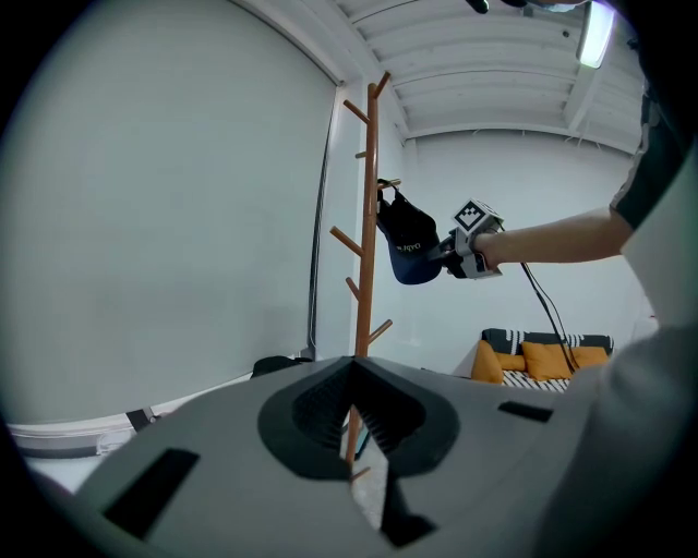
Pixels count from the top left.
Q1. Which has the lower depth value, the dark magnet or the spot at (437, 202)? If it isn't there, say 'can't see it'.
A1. can't see it

Q2. Estimate the true distance between the spot at (494, 307) and the cap near (409, 245). Report lengths in feet. Leave out the unit. If it isn't there, say 'can't see it'.
A2. 4.6

Q3. Find a rack. Give the pixel, then the depth in feet. If it isn't there, say 'can't see it'.
A3. (370, 241), 1.2 feet

